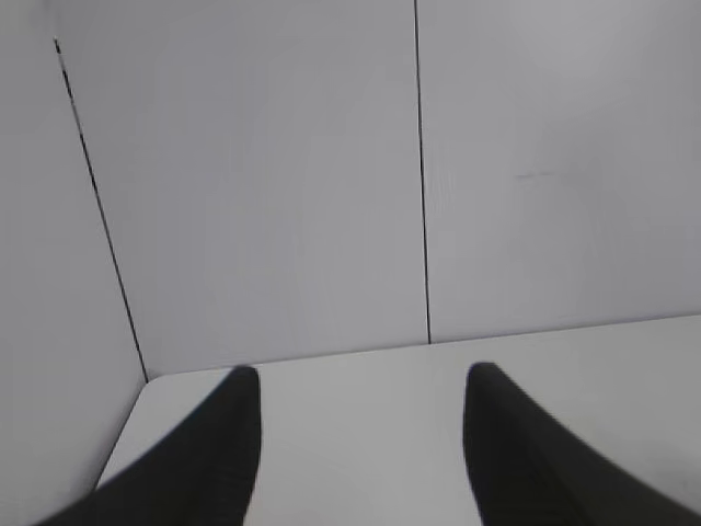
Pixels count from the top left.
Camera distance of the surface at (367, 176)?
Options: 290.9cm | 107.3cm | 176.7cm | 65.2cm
65.2cm
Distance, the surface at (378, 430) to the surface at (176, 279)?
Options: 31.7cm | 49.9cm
31.7cm
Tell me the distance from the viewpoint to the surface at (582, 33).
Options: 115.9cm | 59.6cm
59.6cm
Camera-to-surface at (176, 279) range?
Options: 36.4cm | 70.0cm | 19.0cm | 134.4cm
70.0cm
